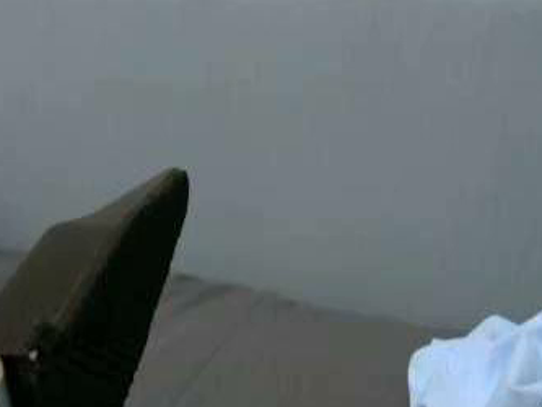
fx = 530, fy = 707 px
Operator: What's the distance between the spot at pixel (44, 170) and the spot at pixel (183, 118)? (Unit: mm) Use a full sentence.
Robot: A string stretched from the spot at pixel (44, 170) to the spot at pixel (183, 118) would measure 246 mm.
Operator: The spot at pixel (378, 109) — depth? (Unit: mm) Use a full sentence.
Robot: The spot at pixel (378, 109) lies at roughly 680 mm from the camera.
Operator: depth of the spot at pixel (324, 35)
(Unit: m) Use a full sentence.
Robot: The depth of the spot at pixel (324, 35) is 0.689 m.
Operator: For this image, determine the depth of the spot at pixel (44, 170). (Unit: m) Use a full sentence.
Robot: In this image, the depth of the spot at pixel (44, 170) is roughly 0.871 m.
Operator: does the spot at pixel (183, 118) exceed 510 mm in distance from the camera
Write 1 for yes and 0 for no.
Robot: 1
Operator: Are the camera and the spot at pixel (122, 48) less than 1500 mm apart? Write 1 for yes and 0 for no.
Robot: 1
